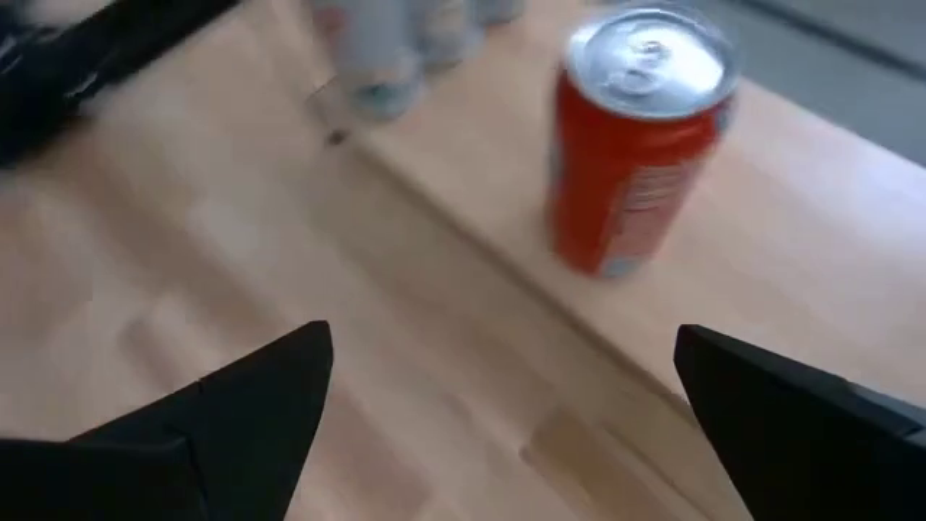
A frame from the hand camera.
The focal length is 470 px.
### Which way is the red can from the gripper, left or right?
Right.

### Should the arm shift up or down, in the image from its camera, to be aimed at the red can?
Up.

